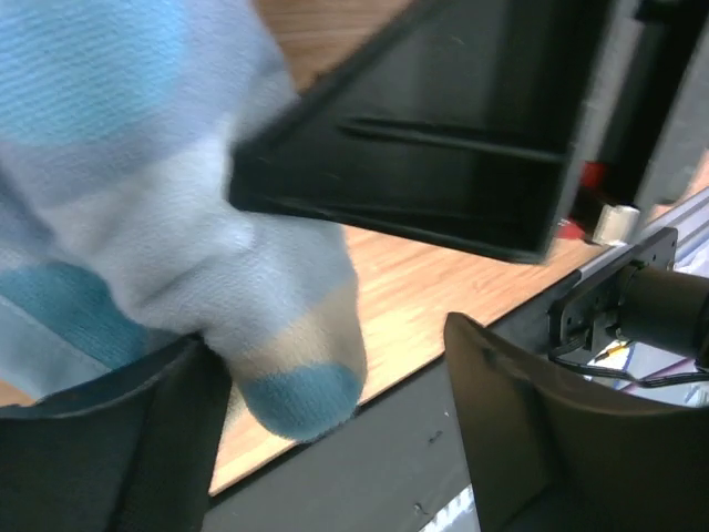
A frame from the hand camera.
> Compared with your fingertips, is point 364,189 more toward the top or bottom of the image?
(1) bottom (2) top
(2) top
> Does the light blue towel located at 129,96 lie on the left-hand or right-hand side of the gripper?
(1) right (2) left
(2) left
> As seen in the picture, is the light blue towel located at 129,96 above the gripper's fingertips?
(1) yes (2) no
(1) yes
